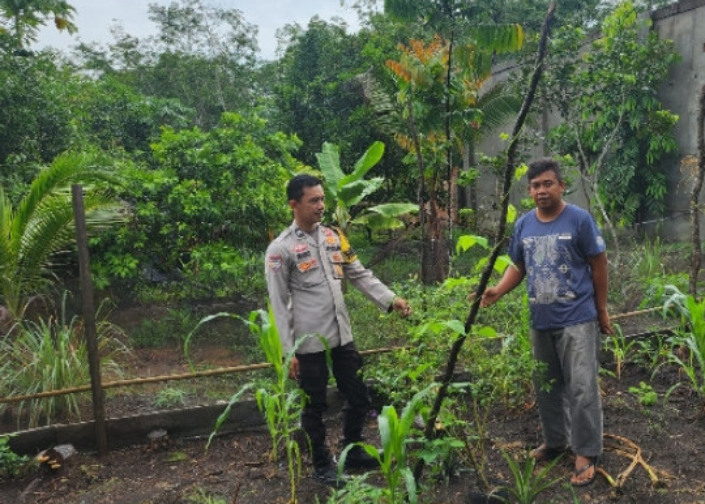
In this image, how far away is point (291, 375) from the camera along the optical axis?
141 inches

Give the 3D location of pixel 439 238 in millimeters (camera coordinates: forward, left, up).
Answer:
(8663, -1144, 178)

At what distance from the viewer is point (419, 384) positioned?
10.5 feet

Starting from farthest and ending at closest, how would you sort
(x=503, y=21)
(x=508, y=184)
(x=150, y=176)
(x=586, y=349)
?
(x=503, y=21), (x=150, y=176), (x=586, y=349), (x=508, y=184)

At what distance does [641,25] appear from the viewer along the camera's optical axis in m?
9.92

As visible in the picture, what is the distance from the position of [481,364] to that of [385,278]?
6138 mm

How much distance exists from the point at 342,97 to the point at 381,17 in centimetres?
322

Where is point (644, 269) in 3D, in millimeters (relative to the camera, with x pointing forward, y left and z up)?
(7558, -3389, -205)

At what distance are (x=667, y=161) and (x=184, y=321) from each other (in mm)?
7401

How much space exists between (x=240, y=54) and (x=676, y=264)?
614 inches

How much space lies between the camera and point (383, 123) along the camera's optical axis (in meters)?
10.3

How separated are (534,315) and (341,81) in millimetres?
9182

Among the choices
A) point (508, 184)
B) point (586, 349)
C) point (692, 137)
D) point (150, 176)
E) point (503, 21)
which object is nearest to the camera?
point (508, 184)

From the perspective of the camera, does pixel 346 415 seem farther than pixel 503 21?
No

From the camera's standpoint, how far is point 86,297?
14.3 ft

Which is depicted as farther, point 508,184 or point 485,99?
point 485,99

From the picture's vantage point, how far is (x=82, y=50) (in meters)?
21.8

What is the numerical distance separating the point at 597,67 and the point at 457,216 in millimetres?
3647

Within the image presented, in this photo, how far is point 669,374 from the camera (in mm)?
4815

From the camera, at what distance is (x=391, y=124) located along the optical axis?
9.40 meters

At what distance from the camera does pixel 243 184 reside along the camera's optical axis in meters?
7.57

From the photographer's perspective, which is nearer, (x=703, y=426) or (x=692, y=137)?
(x=703, y=426)

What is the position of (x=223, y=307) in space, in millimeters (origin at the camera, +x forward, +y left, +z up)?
(7805, 1512, -656)
